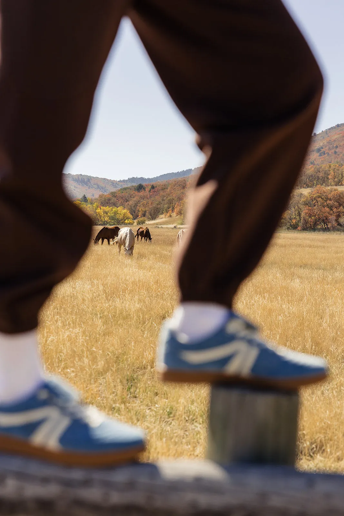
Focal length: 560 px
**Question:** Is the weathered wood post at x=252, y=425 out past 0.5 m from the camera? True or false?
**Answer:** True.

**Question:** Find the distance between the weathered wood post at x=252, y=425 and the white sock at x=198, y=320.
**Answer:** 0.200 m.

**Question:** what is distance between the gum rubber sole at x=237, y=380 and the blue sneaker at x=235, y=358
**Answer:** 0.048 m.

